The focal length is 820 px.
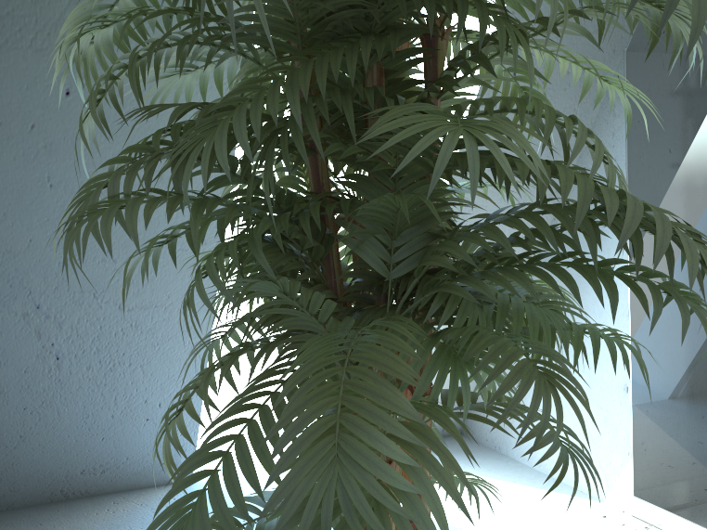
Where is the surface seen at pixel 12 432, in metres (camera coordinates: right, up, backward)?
(-1.03, -0.50, -2.51)

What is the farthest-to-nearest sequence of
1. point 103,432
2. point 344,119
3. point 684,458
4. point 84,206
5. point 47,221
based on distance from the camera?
1. point 103,432
2. point 684,458
3. point 47,221
4. point 344,119
5. point 84,206

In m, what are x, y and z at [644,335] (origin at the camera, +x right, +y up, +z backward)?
(0.83, -0.20, -2.35)

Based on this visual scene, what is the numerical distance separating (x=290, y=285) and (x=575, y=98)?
1.72 meters

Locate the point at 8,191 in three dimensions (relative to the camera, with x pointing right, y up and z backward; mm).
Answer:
(-824, 176, -1982)

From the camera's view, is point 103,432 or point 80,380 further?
point 103,432

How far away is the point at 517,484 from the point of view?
2.75m

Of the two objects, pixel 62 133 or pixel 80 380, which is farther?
pixel 80 380

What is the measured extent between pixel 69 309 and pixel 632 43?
68.5 inches

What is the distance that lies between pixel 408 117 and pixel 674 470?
189 cm

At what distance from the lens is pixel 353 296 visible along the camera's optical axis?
1.11 m

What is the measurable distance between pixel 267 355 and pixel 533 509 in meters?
1.66

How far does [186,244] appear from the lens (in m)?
2.27

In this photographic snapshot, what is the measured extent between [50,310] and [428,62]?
154 centimetres

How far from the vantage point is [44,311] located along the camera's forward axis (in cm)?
225

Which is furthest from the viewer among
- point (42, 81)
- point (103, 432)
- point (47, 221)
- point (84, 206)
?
point (103, 432)

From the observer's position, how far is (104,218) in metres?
0.90

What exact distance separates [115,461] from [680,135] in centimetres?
202

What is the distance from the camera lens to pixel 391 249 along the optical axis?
106cm

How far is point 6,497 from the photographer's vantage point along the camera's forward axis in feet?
8.82

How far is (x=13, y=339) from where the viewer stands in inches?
89.6

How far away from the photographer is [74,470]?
271 centimetres

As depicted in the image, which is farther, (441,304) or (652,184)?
(652,184)
